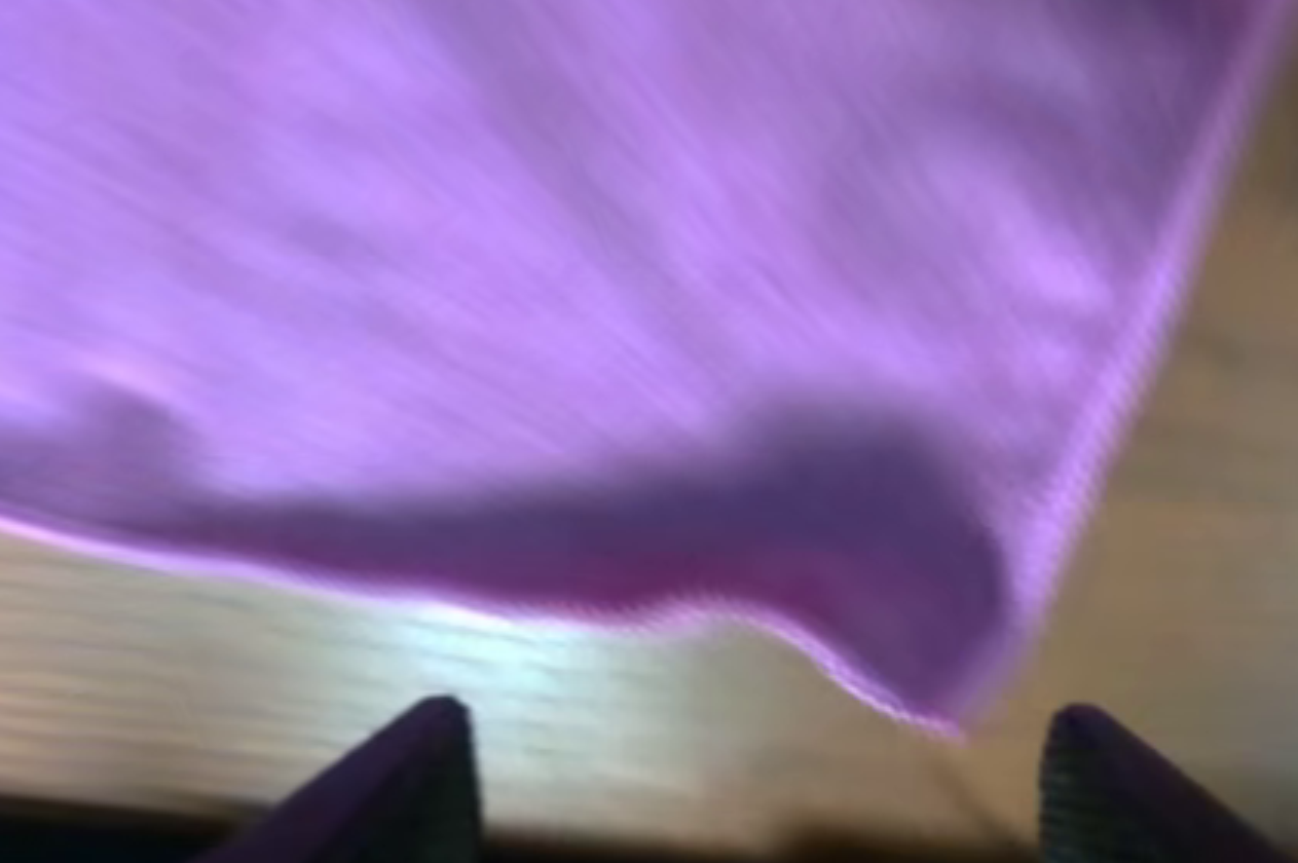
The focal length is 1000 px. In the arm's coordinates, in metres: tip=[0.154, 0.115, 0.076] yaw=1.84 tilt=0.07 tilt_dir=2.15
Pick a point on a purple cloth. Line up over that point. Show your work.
Purple cloth: at (510, 235)
Where the gripper would land: (721, 405)
Gap right in the picture ≈ -0.034 m
Gap up in the picture ≈ 0.031 m
Picture right, in the arm's axes = (cos(yaw), sin(yaw)) = (cos(1.84), sin(1.84)) = (-0.266, 0.964)
Picture up, in the arm's axes = (-sin(yaw), cos(yaw)) = (-0.964, -0.266)
Move = gap right · picture right + gap up · picture up = -0.034 · (-0.266, 0.964) + 0.031 · (-0.964, -0.266) = (-0.021, -0.041) m
New position = tip + move = (0.154, 0.115) + (-0.021, -0.041) = (0.133, 0.074) m
Length of the move = √((-0.021)² + (-0.041)²) = 0.046 m
Lined up already (within 0.02 m)? 0.046 ≥ 0.02, so no
